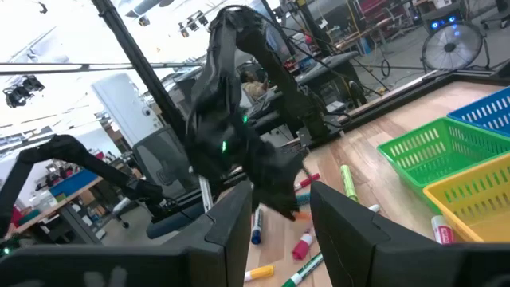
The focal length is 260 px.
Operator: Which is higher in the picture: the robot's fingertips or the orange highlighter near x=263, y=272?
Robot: the robot's fingertips
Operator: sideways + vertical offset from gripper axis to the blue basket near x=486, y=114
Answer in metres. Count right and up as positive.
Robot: +0.340, -0.037
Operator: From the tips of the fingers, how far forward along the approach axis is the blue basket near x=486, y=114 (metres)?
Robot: 0.289
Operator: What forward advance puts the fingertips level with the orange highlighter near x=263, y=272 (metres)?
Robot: 0.193
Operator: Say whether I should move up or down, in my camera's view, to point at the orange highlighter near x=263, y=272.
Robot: down
